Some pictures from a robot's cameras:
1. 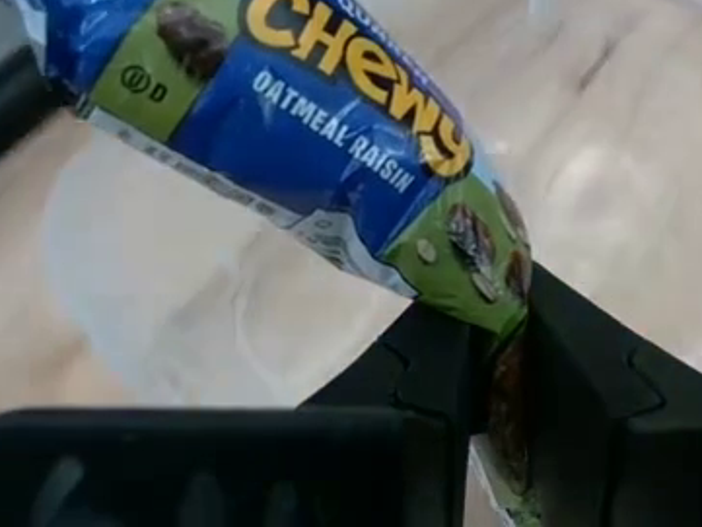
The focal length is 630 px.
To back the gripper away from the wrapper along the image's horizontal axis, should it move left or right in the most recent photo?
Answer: right
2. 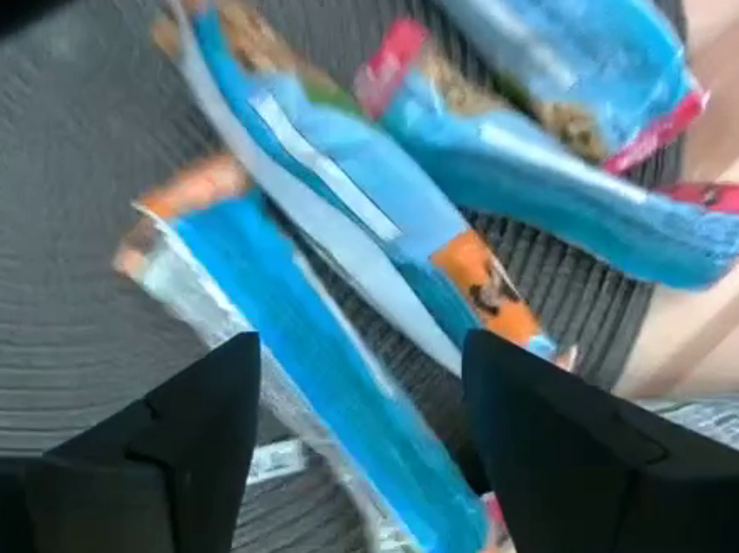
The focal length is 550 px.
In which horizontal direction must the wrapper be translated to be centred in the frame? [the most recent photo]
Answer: left
